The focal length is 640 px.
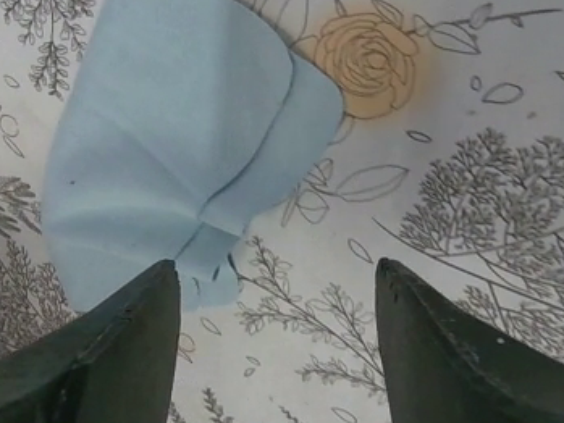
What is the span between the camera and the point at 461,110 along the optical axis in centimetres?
14.9

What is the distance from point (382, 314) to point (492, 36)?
0.219 feet

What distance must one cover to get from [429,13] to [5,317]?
0.664 ft

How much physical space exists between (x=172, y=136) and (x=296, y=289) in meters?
0.058

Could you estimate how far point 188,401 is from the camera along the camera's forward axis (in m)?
0.229

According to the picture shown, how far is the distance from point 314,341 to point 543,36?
108mm

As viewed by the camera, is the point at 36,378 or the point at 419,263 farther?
the point at 419,263

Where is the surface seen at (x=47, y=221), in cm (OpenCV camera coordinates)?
(-8.1, 0.4, 21.9)

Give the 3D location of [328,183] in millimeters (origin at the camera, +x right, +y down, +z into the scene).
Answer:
(13, -8, 171)

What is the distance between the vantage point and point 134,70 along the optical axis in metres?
0.182

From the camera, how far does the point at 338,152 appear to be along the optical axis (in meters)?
0.167

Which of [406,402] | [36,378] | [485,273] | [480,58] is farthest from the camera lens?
[485,273]

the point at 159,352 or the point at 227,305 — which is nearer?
the point at 159,352

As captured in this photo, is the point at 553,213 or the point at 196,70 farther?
the point at 196,70

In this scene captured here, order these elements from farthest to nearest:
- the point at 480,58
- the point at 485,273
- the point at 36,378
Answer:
the point at 485,273, the point at 480,58, the point at 36,378

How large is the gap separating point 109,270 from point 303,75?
3.97 inches

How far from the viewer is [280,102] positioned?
167 mm

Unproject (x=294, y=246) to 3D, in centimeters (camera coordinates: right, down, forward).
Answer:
(0.4, 1.0, 18.4)

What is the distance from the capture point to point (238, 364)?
8.33 inches

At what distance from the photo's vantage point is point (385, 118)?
158 millimetres

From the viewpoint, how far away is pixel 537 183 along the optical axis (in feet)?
0.488

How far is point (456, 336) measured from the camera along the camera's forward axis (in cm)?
9.5

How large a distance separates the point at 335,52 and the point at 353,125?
0.062 feet
